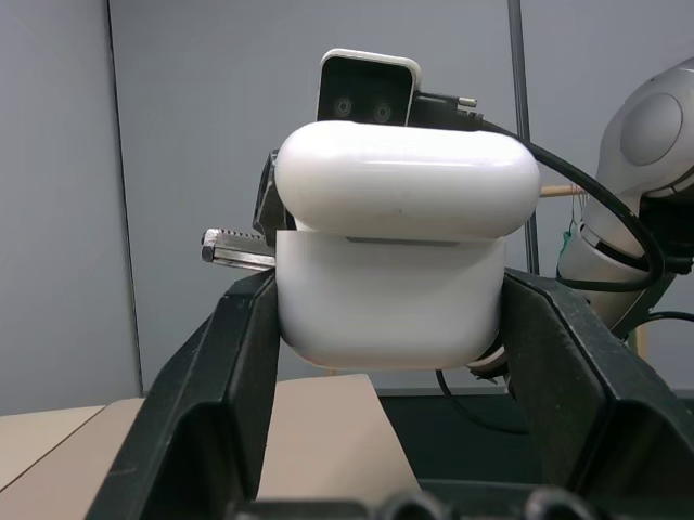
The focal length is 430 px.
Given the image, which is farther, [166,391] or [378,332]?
[378,332]

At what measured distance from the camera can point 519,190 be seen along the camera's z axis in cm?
7.7

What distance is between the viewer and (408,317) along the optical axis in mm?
89

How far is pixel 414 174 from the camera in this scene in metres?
0.074

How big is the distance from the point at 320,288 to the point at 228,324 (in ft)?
0.074

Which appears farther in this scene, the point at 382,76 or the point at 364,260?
the point at 382,76

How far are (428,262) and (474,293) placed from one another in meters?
0.012

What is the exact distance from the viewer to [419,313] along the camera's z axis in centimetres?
8.9

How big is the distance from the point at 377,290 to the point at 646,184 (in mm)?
231

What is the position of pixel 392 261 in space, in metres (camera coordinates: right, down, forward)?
(0.009, 0.000, 0.088)

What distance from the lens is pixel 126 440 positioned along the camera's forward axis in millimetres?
59

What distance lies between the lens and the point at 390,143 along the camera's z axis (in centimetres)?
7.5

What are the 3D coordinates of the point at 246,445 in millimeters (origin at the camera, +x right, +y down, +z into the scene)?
(-15, 28, 65)

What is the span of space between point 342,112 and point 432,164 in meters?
0.125

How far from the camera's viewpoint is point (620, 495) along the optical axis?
62 mm

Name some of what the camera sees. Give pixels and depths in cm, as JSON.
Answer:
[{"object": "open case", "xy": [392, 254], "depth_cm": 8.7}]

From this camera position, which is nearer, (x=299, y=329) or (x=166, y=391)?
(x=166, y=391)

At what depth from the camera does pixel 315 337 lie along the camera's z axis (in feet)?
0.294
